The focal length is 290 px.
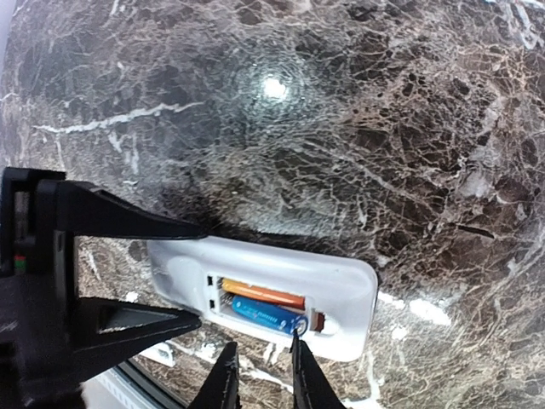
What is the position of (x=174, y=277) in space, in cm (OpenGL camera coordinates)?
(-4.9, -4.0, -15.2)

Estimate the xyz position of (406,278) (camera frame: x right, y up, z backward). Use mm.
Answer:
(63, -32, -116)

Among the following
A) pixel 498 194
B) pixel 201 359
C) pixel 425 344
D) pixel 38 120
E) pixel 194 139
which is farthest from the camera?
pixel 38 120

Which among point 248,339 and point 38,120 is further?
point 38,120

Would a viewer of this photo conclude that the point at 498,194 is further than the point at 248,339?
No

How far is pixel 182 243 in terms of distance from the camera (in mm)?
147

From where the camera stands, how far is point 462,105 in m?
0.09

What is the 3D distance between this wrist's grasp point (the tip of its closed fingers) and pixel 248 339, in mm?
77

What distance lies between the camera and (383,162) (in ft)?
0.37

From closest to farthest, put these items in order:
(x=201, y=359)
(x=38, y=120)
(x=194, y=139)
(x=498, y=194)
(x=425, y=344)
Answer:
(x=498, y=194)
(x=425, y=344)
(x=194, y=139)
(x=201, y=359)
(x=38, y=120)

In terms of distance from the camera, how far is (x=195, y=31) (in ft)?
0.47

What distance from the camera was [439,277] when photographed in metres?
0.11

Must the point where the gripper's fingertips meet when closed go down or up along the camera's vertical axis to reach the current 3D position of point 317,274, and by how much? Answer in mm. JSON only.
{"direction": "up", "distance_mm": 24}

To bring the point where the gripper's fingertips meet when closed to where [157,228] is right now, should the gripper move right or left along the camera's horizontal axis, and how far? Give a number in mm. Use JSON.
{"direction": "left", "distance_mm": 50}

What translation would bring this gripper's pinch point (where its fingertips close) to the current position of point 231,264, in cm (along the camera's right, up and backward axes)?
(-1.6, 2.4, -4.0)

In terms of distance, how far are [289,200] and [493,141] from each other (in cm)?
9.5

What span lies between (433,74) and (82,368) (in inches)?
7.87

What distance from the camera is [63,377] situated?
0.309 ft

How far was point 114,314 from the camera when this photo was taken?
15.2cm

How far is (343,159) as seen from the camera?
0.12m

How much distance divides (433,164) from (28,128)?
0.42 m

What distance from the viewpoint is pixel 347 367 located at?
0.446 ft

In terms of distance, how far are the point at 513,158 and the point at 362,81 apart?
0.233 ft

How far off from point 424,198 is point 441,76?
51mm

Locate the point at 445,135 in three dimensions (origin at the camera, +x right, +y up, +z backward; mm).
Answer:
(72, 28, -99)

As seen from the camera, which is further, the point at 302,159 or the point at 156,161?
the point at 156,161

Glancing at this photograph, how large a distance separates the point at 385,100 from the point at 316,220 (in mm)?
61
